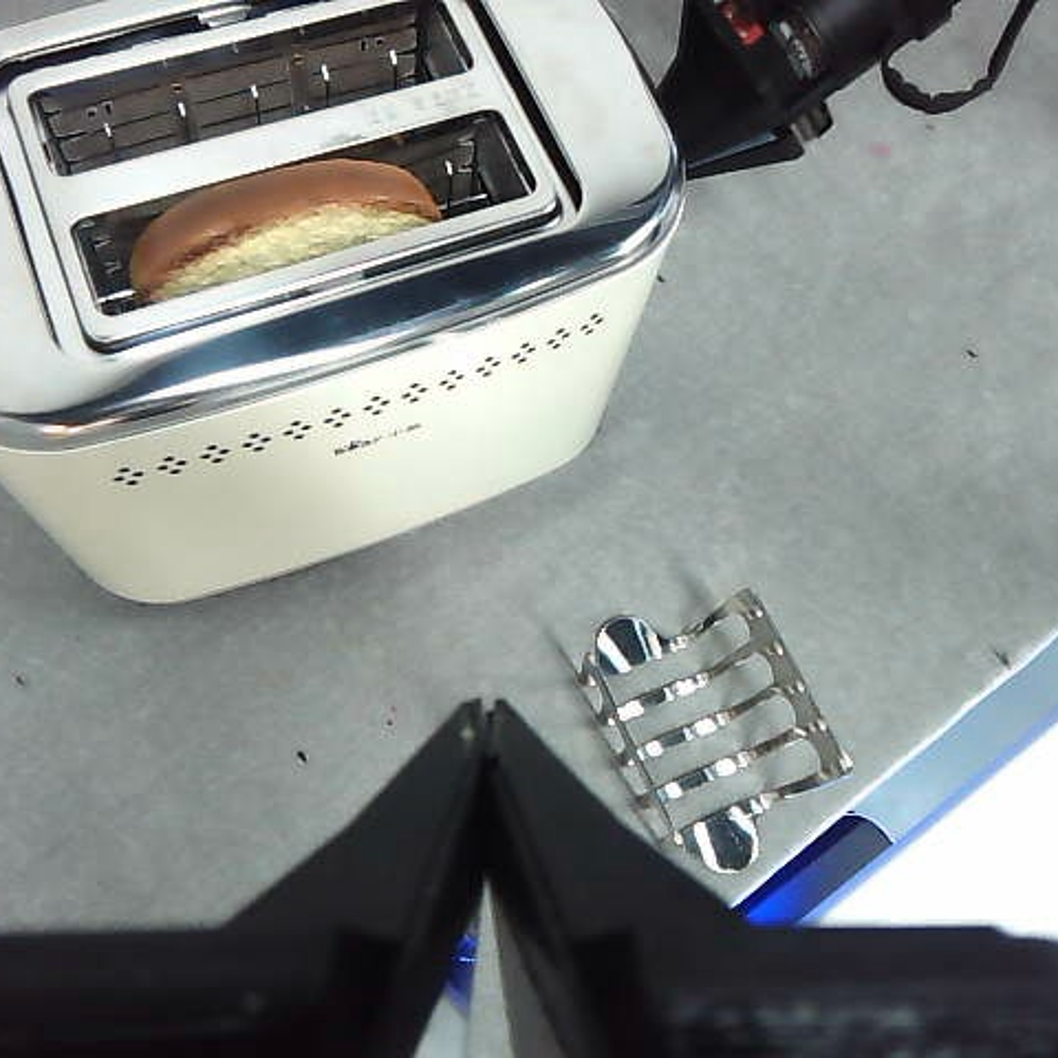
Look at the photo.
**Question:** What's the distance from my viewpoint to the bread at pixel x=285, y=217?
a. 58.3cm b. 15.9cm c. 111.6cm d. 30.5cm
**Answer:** d

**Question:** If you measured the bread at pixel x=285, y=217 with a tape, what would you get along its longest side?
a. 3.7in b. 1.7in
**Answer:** a

